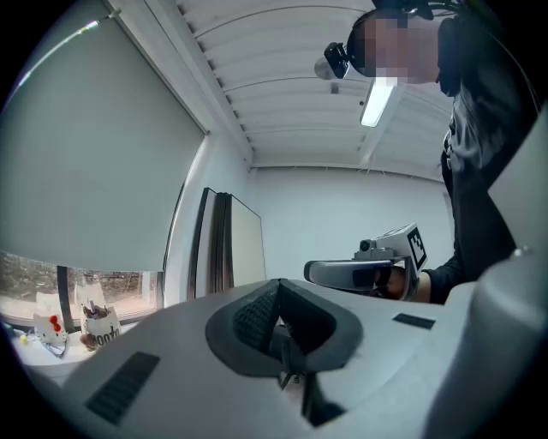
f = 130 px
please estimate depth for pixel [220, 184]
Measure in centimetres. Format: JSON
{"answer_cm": 154.8}
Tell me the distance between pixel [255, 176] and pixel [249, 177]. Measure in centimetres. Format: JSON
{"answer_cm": 11.5}
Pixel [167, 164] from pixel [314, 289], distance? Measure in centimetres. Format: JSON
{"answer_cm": 151.3}
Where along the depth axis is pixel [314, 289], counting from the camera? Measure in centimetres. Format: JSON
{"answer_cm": 8.6}
